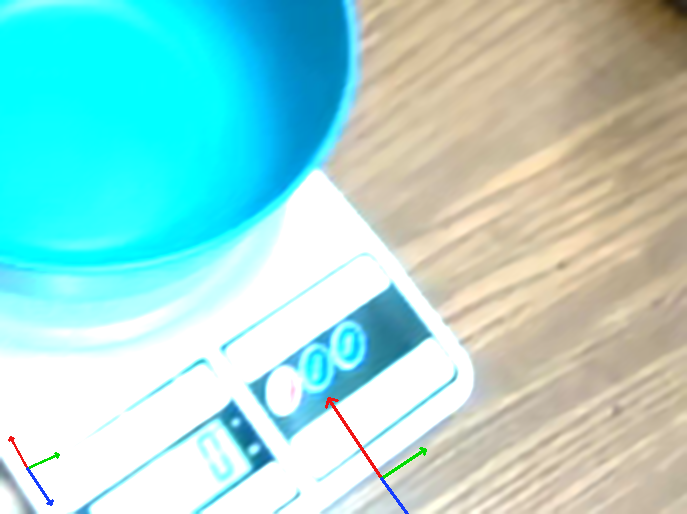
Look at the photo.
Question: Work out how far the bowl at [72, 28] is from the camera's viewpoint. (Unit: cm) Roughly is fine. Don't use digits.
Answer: Thirty-nine centimetres.

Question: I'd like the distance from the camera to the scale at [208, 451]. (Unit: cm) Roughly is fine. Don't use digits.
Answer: Thirty-six centimetres.

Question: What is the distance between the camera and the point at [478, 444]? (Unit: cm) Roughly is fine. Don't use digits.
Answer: Forty centimetres.

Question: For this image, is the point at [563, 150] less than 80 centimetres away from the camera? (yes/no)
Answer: Yes.

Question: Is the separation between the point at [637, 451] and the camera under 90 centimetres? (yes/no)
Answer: Yes.

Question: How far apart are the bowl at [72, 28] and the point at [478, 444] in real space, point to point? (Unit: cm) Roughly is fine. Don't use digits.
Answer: Twenty-one centimetres.

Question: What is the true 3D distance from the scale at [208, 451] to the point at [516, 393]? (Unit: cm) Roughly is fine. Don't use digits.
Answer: Twelve centimetres.

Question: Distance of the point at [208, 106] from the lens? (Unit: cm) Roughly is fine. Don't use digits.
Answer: Thirty-nine centimetres.

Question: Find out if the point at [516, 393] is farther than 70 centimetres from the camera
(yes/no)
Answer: No.

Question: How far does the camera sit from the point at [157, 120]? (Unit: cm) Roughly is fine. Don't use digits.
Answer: Thirty-eight centimetres.

